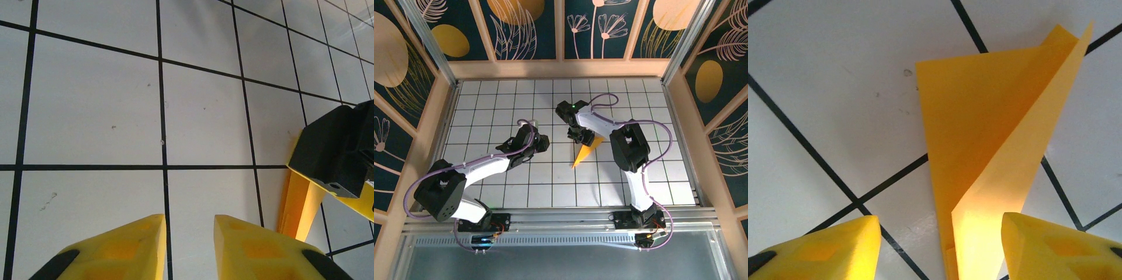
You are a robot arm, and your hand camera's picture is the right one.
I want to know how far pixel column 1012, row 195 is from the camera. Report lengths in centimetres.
13.3cm
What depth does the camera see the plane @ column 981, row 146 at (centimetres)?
12.5cm
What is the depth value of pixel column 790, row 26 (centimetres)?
10.2cm
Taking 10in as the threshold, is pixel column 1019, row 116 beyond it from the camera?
nope
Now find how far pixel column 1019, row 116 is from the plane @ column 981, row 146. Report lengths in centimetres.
2.5cm
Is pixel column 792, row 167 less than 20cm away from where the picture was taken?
yep
